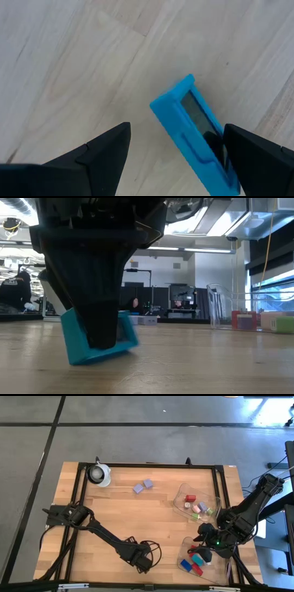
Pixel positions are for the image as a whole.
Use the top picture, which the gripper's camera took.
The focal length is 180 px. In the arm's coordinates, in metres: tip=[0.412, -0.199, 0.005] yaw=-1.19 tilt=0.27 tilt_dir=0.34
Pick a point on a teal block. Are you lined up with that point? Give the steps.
Teal block: at (193, 136)
Going straight down, the gripper lands at: (176, 130)
Offset right in the picture ~ 0.007 m
Offset up in the picture ~ 0.003 m
Picture right, in the arm's axes = (cos(yaw), sin(yaw)) = (cos(-1.19), sin(-1.19)) = (0.372, -0.928)
Picture up, in the arm's axes = (-sin(yaw), cos(yaw)) = (0.928, 0.372)
Move = offset right * picture right + offset up * picture up = 0.007 * (0.372, -0.928) + 0.003 * (0.928, 0.372) = (0.005, -0.005) m
Goal = tip + move = (0.412, -0.199) + (0.005, -0.005) = (0.417, -0.204) m
Length of the move = sqrt(0.005**2 + (-0.005)**2) = 0.007 m
Lined up (within 0.02 m)? 0.007 < 0.02, so yes
